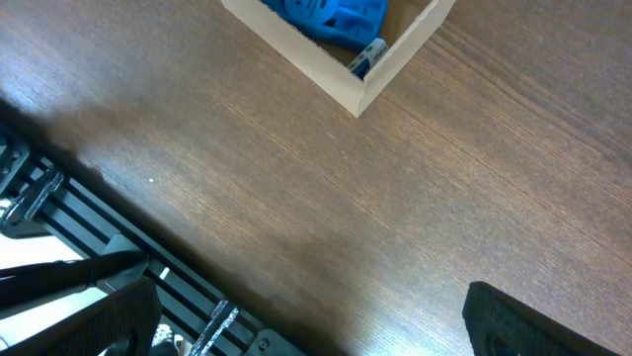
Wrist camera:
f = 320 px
Up or down, and how much, to bring the fingers in line with the box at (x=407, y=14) in the wrist camera picture in cm? Leave out the unit. Count up as positive.
8.7
What lateral offset separates the box from the gripper's fingertips in cm? Leave out the unit. Use signs: + is right.
9.7
What is the distance between the camera and the box in cm? Leave out the unit.
33.5
